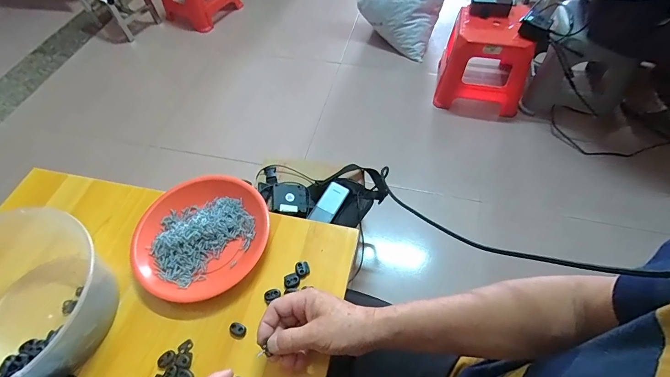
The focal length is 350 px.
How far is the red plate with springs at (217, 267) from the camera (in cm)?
51.2
